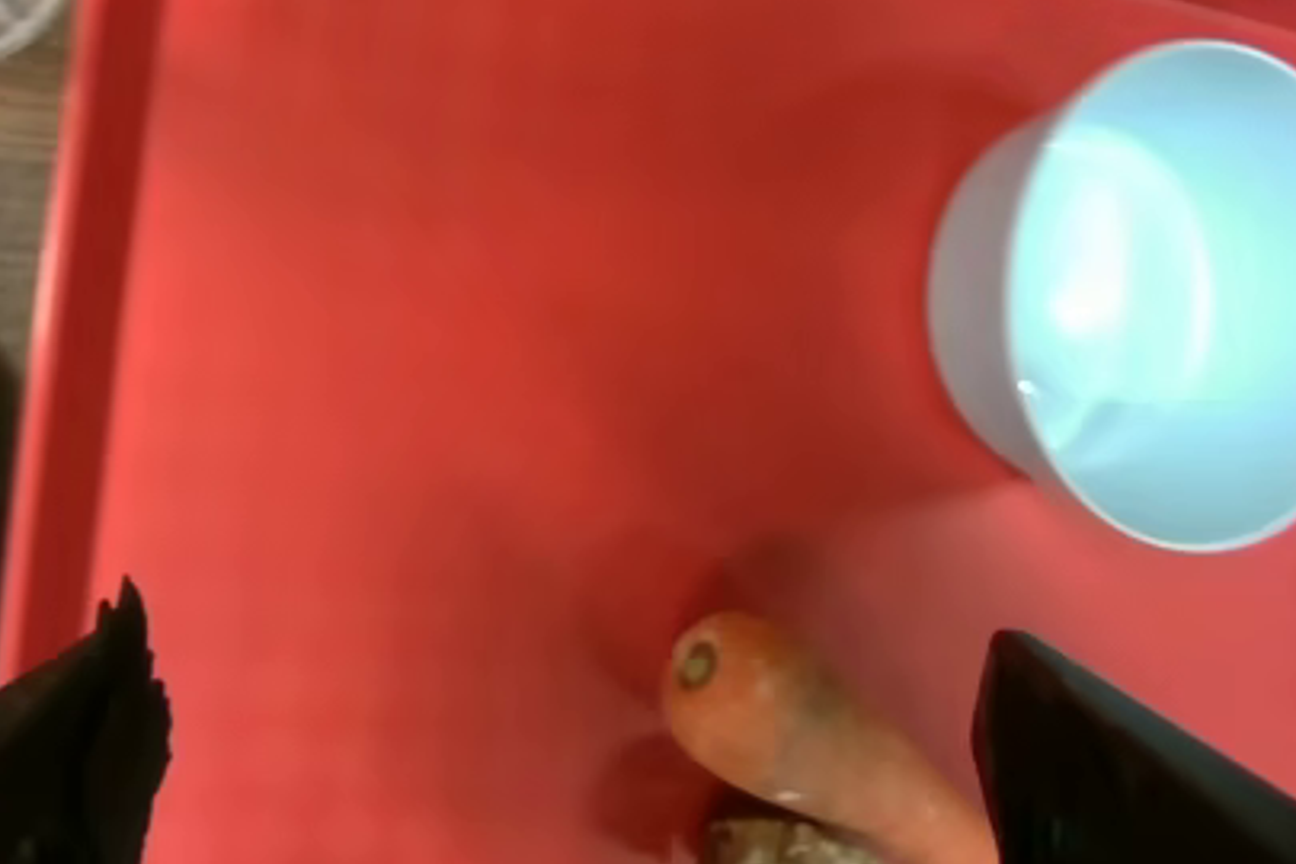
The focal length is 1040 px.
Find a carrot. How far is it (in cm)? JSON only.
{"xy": [766, 715], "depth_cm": 22.6}
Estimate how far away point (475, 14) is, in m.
0.239
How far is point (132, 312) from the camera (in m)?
0.218
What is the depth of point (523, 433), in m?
0.244
